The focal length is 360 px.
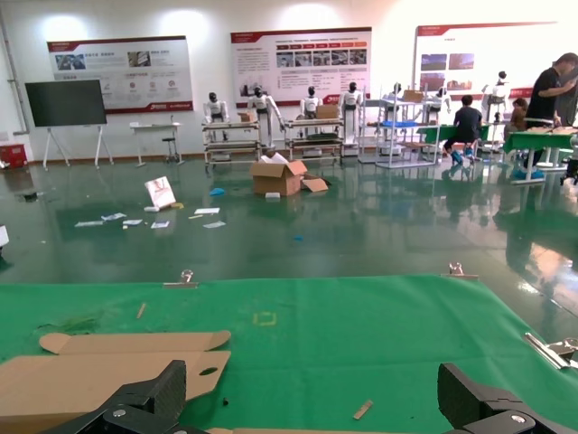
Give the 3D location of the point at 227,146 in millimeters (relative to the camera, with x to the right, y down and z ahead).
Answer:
(-1215, -1376, 6743)

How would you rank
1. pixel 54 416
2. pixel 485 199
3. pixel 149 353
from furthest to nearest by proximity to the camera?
1. pixel 485 199
2. pixel 149 353
3. pixel 54 416

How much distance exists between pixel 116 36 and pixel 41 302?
718.3 centimetres

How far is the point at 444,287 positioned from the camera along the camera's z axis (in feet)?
2.341

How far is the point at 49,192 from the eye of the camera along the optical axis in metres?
5.068

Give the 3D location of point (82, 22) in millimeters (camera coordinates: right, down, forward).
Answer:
(-3738, -3535, 6276)

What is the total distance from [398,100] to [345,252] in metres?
4.506

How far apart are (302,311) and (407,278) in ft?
0.849

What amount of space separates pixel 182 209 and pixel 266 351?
3.884m

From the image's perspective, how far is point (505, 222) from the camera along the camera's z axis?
373.4 cm

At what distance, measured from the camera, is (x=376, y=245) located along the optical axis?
3.256 metres

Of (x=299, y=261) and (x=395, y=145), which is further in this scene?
(x=395, y=145)

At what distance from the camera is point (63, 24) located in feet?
20.558

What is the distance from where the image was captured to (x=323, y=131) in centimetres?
708.7

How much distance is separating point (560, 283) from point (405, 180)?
3365 millimetres

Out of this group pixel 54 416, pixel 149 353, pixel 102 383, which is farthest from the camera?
pixel 149 353

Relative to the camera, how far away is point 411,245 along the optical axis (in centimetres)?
325.8

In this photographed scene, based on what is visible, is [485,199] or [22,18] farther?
[22,18]

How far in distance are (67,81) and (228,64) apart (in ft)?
9.954

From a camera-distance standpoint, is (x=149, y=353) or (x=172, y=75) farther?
(x=172, y=75)

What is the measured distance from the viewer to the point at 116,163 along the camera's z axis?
7.088 m

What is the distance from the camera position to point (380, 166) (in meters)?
6.476

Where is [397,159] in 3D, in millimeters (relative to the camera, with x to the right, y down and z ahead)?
(2051, -1146, 6790)
